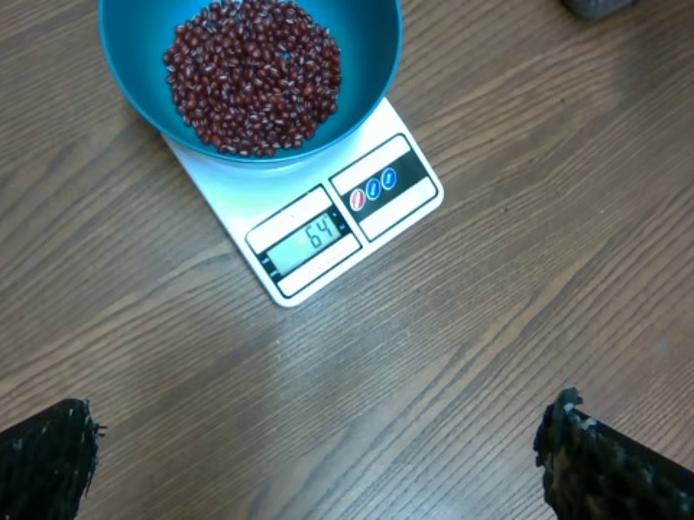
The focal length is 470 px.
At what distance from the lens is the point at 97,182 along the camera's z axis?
32.8cm

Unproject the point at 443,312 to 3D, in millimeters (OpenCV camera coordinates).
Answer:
(73, 40, 364)

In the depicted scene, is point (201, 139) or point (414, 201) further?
point (414, 201)

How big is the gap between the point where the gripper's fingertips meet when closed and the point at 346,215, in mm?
253

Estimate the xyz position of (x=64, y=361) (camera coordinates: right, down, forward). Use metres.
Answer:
(-0.194, 0.070, 0.310)

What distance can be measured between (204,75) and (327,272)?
155 millimetres

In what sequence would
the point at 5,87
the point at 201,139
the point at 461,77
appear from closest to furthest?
the point at 201,139 → the point at 5,87 → the point at 461,77

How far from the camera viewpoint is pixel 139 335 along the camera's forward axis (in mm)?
321

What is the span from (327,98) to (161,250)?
0.158 metres

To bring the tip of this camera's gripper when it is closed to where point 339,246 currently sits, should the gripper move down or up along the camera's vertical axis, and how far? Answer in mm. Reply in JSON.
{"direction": "up", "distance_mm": 44}

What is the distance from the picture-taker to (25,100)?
32.5 cm

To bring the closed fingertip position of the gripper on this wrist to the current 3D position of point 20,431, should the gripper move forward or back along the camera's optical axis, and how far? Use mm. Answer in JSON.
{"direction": "back", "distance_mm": 22}

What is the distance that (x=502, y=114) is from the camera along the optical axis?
39.3cm

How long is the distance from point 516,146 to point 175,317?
300mm

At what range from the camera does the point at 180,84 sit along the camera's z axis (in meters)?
0.301

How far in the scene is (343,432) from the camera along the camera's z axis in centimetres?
34.0

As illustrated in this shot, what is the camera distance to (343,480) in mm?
336

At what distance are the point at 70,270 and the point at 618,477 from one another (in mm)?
340

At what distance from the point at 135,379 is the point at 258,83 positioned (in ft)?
0.715

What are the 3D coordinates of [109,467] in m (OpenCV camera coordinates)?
(-0.161, 0.141, 0.308)

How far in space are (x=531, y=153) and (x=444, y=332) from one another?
0.543ft

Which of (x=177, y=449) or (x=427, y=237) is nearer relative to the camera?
(x=177, y=449)

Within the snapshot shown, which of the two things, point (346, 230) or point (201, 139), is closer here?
point (201, 139)

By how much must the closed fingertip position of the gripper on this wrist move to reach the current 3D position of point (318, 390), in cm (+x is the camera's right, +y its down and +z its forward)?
(-1.5, 6.1, 24.5)

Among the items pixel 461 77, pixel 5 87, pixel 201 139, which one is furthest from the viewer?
pixel 461 77

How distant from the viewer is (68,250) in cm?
31.9

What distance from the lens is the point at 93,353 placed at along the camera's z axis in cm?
31.4
